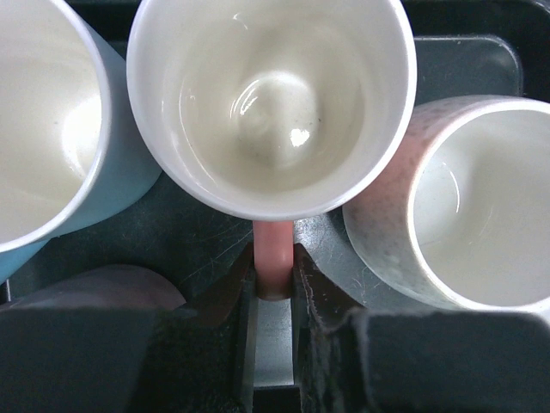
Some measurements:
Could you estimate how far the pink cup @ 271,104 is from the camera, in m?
About 0.154 m.
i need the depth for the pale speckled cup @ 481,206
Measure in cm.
It's 17.8 cm away.
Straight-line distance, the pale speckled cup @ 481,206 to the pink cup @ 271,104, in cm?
About 12.3 cm.
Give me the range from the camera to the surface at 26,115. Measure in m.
Estimated at 0.154 m.
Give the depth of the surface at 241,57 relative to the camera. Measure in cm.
Approximately 13.3 cm.
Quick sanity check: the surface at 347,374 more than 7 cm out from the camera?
No.
